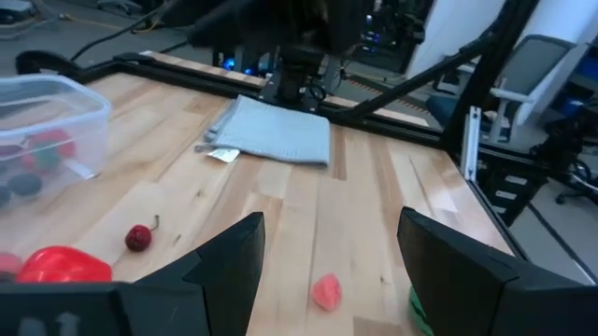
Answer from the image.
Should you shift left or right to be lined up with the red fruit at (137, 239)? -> Left!
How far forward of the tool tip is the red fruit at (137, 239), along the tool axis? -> I'd say 14.4 centimetres.
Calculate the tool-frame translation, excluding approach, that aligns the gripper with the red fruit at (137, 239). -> You'd move 16.3 centimetres to the left and 9.9 centimetres down.
